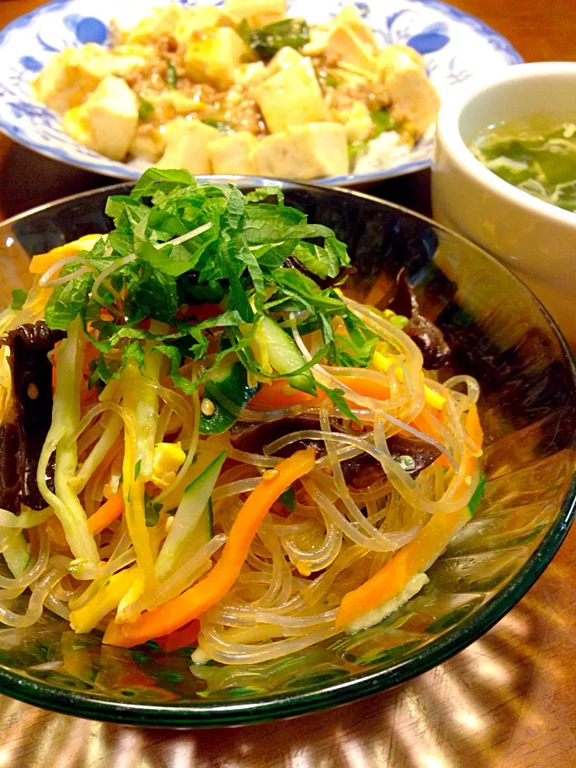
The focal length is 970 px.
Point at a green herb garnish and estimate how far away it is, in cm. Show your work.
Position in the image: (220, 274)
Edge pixels: (64, 266), (376, 338)
Apparent span = √((376 − 64)² + (338 − 266)²) = 320 px
True span ≈ 7.8 cm
Distance = focal length × true span ÷ apparent span = 970 × 7.8 ÷ 320 = 23.6 cm
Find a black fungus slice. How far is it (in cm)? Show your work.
Position in the image: (350, 467)
Edge pixels: (230, 430), (432, 462)
Apparent span = √((432 − 230)² + (462 − 430)²) = 205 px
True span ≈ 5.1 cm
Distance = focal length × true span ÷ apparent span = 970 × 5.1 ÷ 205 = 24.1 cm
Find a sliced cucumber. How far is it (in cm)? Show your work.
Position in the image: (190, 518)
Edge pixels: (162, 578), (224, 451)
Apparent span = √((224 − 162)² + (578 − 451)²) = 141 px
True span ≈ 3.4 cm
Distance = focal length × true span ÷ apparent span = 970 × 3.4 ÷ 141 = 23.4 cm
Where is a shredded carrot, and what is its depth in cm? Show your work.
Position in the image: (414, 547)
Edge pixels: (341, 626), (482, 429)
Apparent span = √((482 − 341)² + (626 − 429)²) = 242 px
True span ≈ 6.0 cm
Distance = focal length × true span ÷ apparent span = 970 × 6.0 ÷ 242 = 24.0 cm
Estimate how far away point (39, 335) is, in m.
0.237
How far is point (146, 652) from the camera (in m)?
0.228
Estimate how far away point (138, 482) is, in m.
0.227
